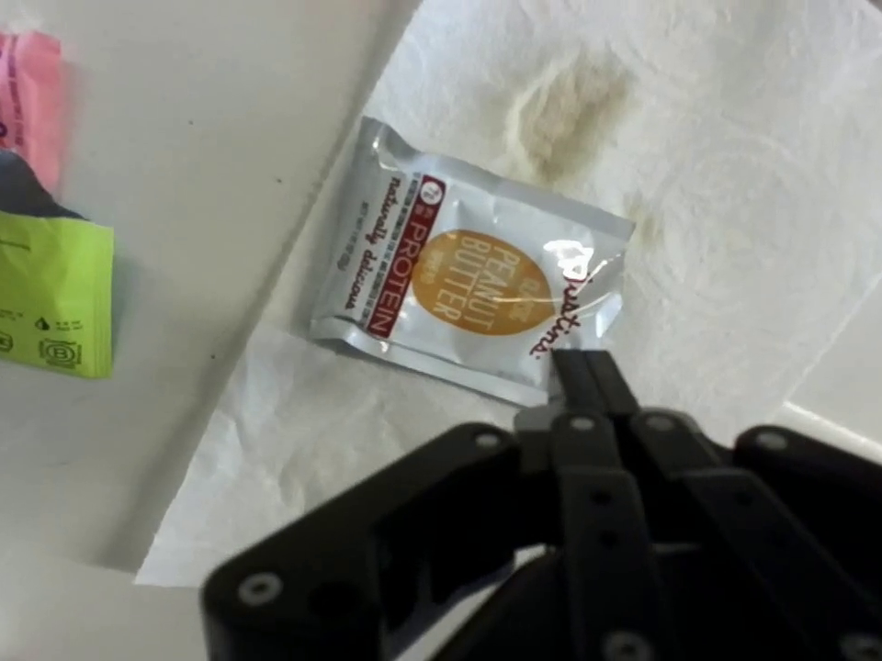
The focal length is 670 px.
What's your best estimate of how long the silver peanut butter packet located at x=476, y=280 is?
3.8 in
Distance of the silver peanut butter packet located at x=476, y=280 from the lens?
8.5 in
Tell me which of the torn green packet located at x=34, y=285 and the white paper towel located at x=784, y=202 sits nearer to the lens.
The torn green packet
